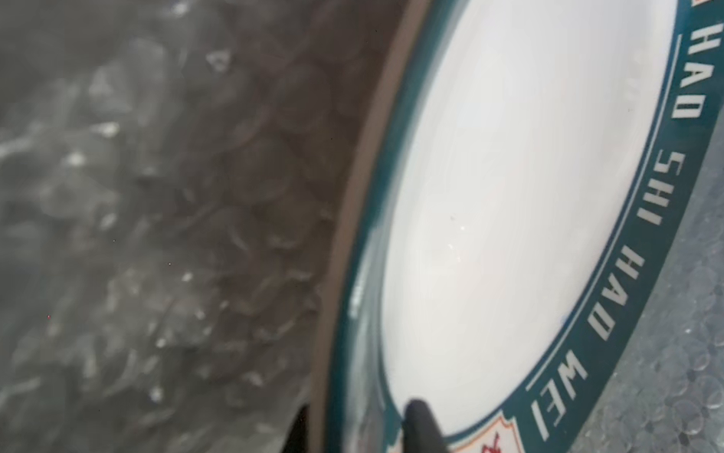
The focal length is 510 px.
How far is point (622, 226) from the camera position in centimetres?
19.2

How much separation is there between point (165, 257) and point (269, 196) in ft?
0.059

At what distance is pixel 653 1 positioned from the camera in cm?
14.4

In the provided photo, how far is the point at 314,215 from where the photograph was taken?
94 millimetres

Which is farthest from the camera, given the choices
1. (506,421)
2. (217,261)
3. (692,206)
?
(692,206)

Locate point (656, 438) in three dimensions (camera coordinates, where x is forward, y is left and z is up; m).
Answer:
(0.205, -0.110, -0.072)

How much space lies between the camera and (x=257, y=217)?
8.4cm

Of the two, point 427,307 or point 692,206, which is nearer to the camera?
point 427,307

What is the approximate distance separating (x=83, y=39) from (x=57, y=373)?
41 mm

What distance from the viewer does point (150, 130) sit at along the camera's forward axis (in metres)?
0.065

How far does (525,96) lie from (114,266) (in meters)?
0.090

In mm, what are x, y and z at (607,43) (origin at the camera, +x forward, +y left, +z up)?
(136, -68, 48)

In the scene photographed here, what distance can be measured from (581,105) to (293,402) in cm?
10.3

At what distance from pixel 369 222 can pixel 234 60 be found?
0.028 meters

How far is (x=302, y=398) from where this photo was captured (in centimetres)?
11.4

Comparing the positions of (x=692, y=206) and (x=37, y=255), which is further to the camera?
(x=692, y=206)

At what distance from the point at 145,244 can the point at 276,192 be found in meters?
0.021

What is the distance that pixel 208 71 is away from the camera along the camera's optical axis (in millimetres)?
67

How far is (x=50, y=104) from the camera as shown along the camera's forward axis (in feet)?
0.182

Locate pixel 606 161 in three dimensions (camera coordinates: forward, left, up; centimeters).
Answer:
(17.1, -8.2, 2.1)

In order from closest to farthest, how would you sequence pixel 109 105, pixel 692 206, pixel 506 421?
1. pixel 109 105
2. pixel 506 421
3. pixel 692 206

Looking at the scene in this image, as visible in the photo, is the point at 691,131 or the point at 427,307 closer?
the point at 427,307

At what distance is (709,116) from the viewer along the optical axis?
18.9 centimetres
